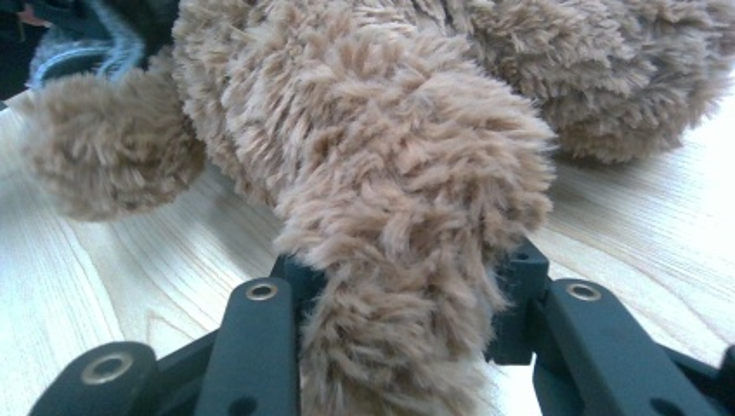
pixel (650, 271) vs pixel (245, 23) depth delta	3 cm
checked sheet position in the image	No checked sheet visible
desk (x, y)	(104, 286)
